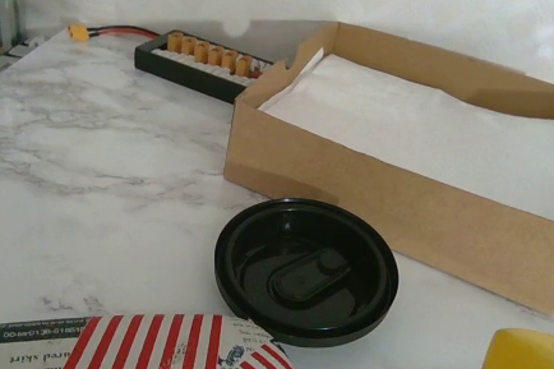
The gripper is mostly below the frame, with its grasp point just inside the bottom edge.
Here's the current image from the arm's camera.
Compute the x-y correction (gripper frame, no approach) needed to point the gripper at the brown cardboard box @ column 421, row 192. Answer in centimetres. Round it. Right 10 cm; down 6 cm.
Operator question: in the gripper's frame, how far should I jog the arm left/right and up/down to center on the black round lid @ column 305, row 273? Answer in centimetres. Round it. Right 4 cm; down 9 cm.
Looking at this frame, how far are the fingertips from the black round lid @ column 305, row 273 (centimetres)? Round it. 16 cm.
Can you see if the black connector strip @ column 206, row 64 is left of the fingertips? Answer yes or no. Yes.
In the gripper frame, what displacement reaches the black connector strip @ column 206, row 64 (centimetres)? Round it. Left 3 cm; down 4 cm; forward 37 cm.
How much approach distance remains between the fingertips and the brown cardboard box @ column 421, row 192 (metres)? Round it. 0.17 m.
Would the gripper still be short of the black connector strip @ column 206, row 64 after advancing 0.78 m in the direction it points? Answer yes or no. No.
